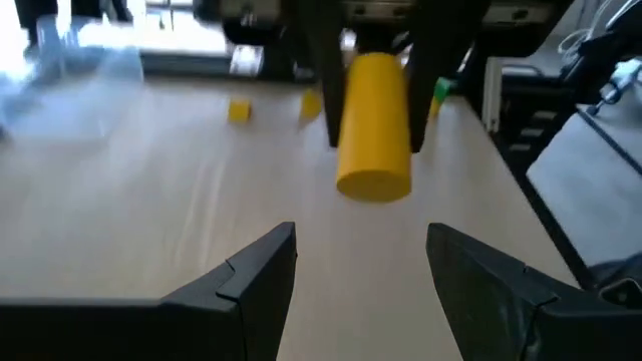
How far is the spot at <347, 214> located from the spot at <61, 283> (centimetres)? Answer: 29.6 cm
Depth ordering question: the spot at <347, 214> in front of the spot at <621, 204> relative to the camera? Answer: yes
The spot at <332, 235> is how far from the camera (centimetres)? Answer: 37.2 cm
what is distance of the spot at <61, 283> to the camera
(Unit: centimetres) Answer: 30.3 cm
Depth reading at the spot at <42, 250> (centimetres)? Answer: 32.3 cm
Compare the spot at <105, 46> with the spot at <161, 145>: which one is closer to the camera? Answer: the spot at <161, 145>
Distance from the spot at <332, 235> to the spot at <621, 204> (centimetres)? Answer: 195.1 cm
Let me check the distance from the spot at <161, 145> to the spot at <42, 250>. (Unit: centimetres) Answer: 17.7 cm
